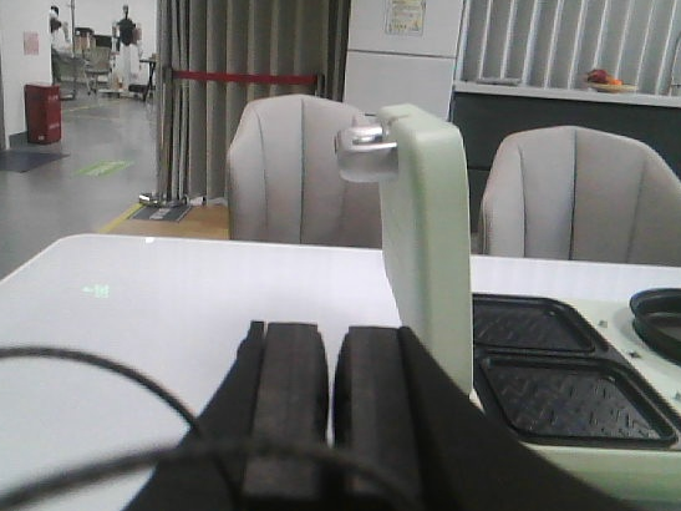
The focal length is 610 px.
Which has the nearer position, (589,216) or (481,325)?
(481,325)

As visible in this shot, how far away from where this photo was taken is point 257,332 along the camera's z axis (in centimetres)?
10.9

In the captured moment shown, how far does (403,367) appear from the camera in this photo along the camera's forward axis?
10.1 centimetres

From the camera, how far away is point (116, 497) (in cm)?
40.3

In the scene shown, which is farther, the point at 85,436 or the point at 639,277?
the point at 639,277

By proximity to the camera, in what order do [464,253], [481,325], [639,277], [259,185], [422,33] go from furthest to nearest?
[422,33] > [259,185] > [639,277] > [481,325] > [464,253]

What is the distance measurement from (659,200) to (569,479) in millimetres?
1430

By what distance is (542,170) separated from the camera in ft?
4.569

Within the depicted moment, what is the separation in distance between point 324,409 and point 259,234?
5.322ft

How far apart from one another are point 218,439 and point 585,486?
0.044 m

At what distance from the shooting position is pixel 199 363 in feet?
1.865

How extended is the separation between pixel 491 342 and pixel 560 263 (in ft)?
1.484

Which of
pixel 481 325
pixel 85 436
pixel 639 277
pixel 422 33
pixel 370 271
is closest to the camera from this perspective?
pixel 85 436

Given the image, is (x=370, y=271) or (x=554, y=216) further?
(x=554, y=216)

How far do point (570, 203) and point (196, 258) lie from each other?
0.944 m

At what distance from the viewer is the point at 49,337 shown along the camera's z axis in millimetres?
587

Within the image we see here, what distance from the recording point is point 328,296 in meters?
0.739

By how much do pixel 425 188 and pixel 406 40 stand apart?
3.001 metres

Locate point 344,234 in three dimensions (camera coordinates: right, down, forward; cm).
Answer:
(1.1, -6.1, 179.2)

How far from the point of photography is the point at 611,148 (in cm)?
139.3

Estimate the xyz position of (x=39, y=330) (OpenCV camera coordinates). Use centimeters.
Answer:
(-29.1, 7.2, 59.8)

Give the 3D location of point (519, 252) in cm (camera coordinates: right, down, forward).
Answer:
(40.1, -0.7, 137.1)

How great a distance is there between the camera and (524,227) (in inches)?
54.51
